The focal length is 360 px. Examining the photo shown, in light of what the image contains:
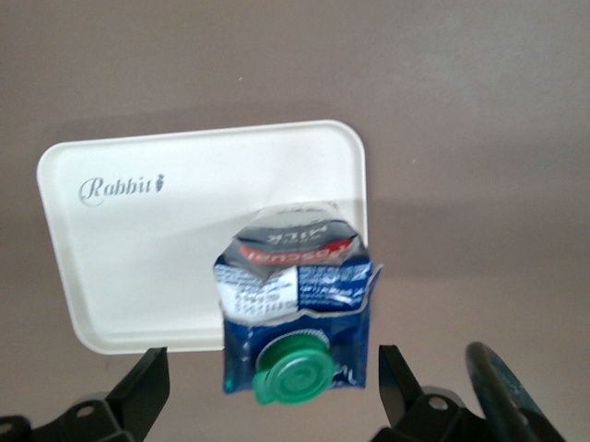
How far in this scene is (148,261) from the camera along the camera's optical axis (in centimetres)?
35.9

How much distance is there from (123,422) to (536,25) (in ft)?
1.295

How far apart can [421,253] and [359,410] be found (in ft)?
0.632

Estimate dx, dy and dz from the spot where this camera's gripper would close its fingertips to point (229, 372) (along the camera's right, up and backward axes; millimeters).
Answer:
(-23, -16, -14)

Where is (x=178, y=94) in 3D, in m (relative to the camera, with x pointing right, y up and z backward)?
(-0.108, 0.117, -0.324)

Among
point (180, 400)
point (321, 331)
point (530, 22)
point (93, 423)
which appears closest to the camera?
point (93, 423)

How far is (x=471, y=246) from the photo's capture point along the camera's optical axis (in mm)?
347

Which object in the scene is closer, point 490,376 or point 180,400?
point 490,376

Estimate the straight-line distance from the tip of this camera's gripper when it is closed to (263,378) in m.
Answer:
0.015

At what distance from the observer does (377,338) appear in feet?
1.229

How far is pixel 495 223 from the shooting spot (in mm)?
341

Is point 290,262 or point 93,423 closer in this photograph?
point 93,423

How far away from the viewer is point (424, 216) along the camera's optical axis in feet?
1.123

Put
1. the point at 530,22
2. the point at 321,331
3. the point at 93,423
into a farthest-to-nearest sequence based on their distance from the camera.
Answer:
the point at 530,22 → the point at 321,331 → the point at 93,423

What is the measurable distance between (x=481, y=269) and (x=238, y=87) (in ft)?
0.958

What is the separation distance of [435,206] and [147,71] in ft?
0.967

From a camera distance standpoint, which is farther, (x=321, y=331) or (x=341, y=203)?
(x=341, y=203)

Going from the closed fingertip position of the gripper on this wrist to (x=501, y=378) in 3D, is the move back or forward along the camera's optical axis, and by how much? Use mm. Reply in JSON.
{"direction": "back", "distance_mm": 59}

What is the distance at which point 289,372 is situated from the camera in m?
0.166

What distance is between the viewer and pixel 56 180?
13.56 inches

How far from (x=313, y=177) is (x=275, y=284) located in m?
0.174

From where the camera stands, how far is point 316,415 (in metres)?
0.401

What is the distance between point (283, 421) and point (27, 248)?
33.4 cm

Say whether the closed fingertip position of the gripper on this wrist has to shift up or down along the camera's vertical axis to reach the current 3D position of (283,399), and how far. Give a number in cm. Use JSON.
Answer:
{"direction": "down", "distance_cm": 2.6}

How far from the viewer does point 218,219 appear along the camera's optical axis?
0.345m

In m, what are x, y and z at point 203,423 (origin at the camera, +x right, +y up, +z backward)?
(-0.108, -0.232, -0.409)

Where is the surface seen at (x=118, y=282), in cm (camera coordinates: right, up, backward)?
(-18.5, -6.2, -36.7)
